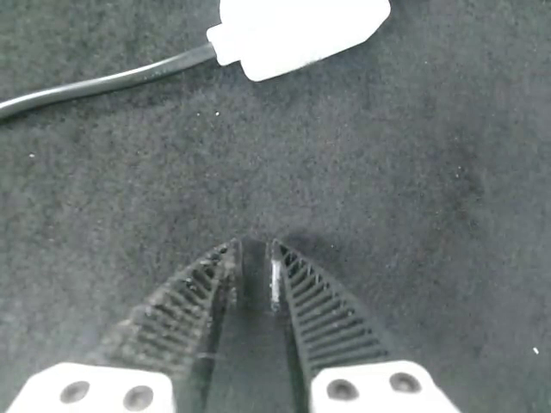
Which one is deeper in the image, the surface at 93,20 or the surface at 197,311? Format: JSON
=> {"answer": "surface at 93,20"}
Which one is deeper in the image, the surface at 396,231 or the surface at 158,366? Format: JSON
=> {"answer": "surface at 396,231"}
What's the depth to the surface at 194,319? Give it in centimetres. Format: JSON
=> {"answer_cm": 9.3}
What depth would a depth sensor at the camera report for the surface at 213,289? Give it in centimetres. Format: JSON
=> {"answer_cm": 10.2}
Where along the depth axis is the surface at 114,348, counting from the camera? Give it in centimetres. Format: JSON
=> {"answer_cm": 8.4}
Find the real distance, not the image one, between the surface at 396,231 and the surface at 194,319. Give it in centimetres. Format: JSON
=> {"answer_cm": 8.6}
The surface at 158,366 is how far from the surface at 93,20? Give it in centimetres. Format: JSON
=> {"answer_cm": 11.0}
